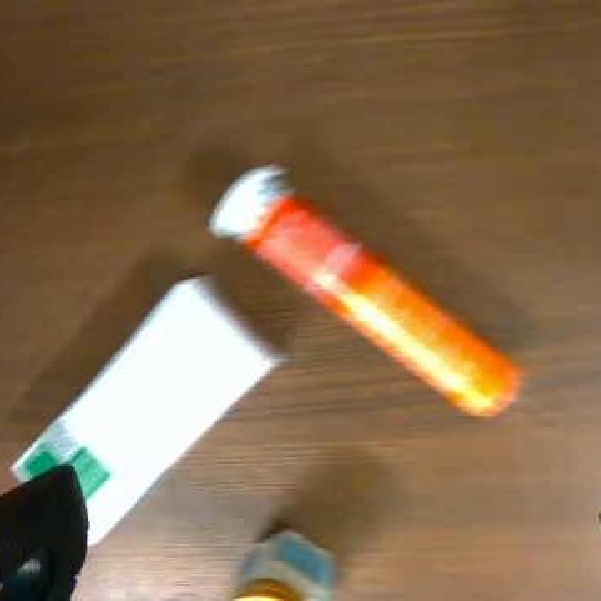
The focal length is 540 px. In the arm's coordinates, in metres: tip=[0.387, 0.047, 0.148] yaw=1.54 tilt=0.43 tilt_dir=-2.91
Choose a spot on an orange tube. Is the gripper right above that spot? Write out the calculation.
Orange tube: pixel (262, 216)
Spot straight below the gripper: (391, 360)
Error right in the image ≈ -0.053 m
Error up in the image ≈ 0.063 m
Image right, in the arm's axes = (cos(yaw), sin(yaw)) = (cos(1.54), sin(1.54)) = (0.031, 1.000)
Image up, in the arm's axes = (-sin(yaw), cos(yaw)) = (-1.000, 0.031)
Move = error right × image right + error up × image up = -0.053 × (0.031, 1.000) + 0.063 × (-1.000, 0.031) = (-0.065, -0.051) m
New position = tip + move = (0.387, 0.047) + (-0.065, -0.051) = (0.322, -0.004) m
Length of the move = √((-0.065)² + (-0.051)²) = 0.083 m
Lined up (within 0.02 m)? 0.083 ≥ 0.02, so no
